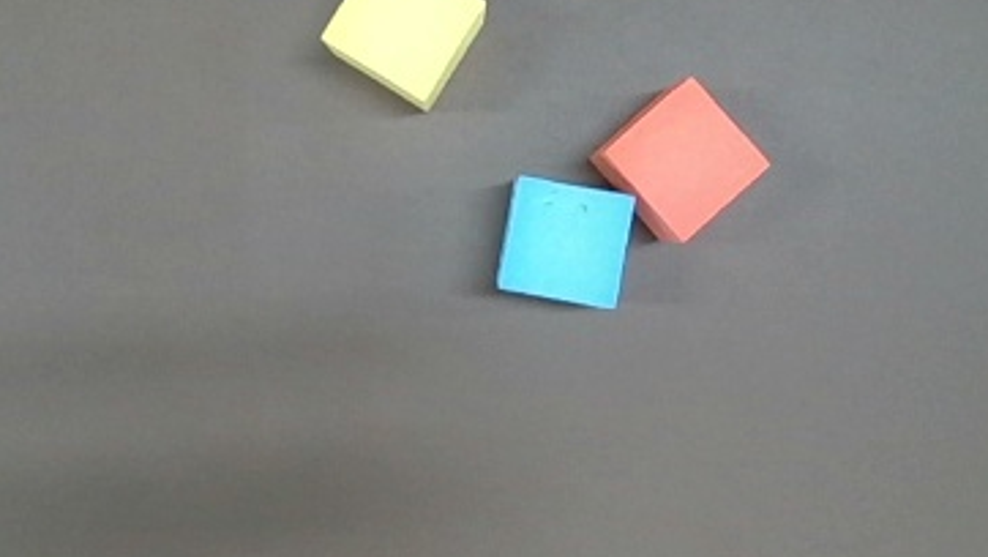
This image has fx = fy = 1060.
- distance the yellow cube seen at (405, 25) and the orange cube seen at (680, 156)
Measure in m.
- ~0.153 m.
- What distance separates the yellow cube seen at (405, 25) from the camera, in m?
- ~0.529 m.
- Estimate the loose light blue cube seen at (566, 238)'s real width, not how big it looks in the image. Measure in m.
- ~0.063 m.
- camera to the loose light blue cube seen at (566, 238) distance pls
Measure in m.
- ~0.537 m.
